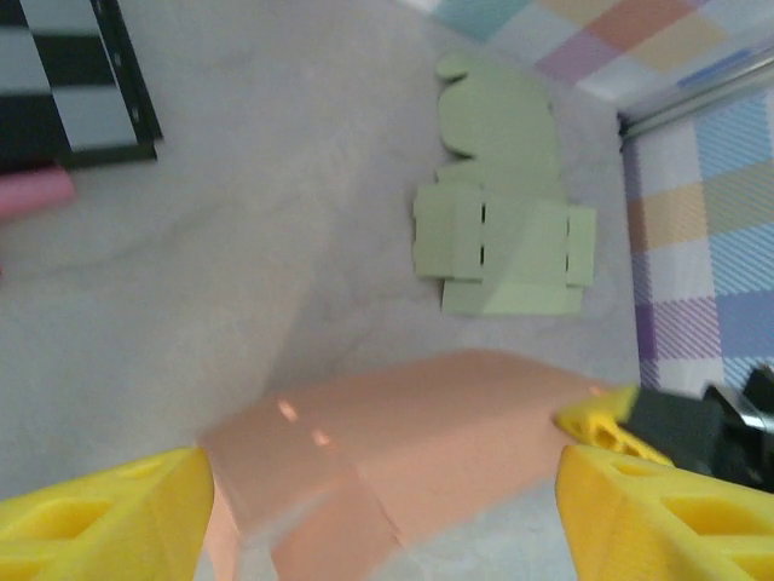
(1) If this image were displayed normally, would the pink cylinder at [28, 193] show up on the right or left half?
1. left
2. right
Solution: 1. left
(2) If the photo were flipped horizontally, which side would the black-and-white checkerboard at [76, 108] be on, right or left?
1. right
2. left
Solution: 1. right
